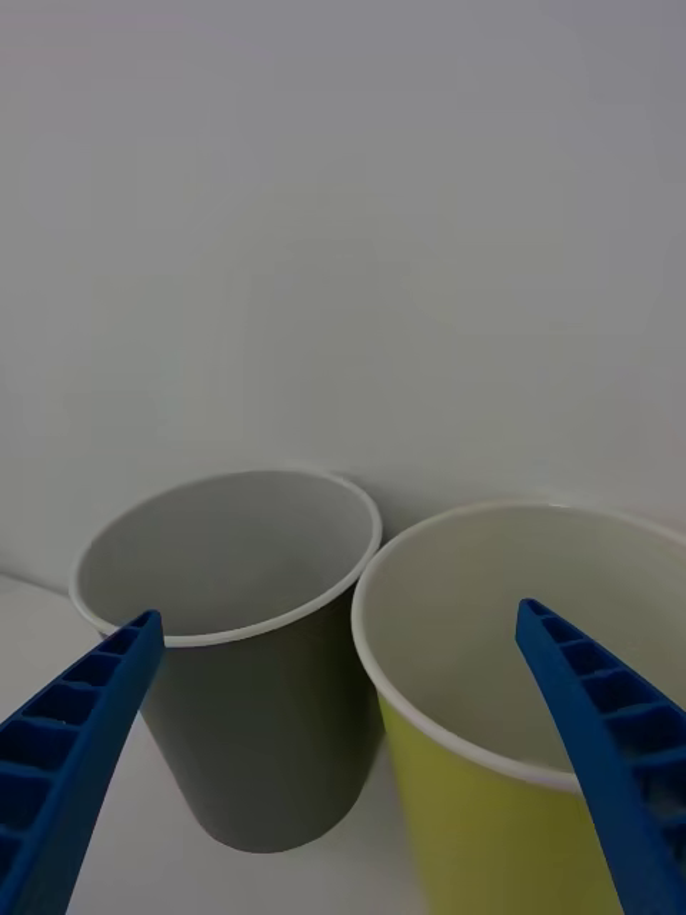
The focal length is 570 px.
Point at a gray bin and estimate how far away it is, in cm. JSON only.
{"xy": [265, 745], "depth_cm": 35.0}
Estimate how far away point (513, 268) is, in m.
0.335
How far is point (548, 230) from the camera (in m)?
0.318
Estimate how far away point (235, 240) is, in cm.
41.4
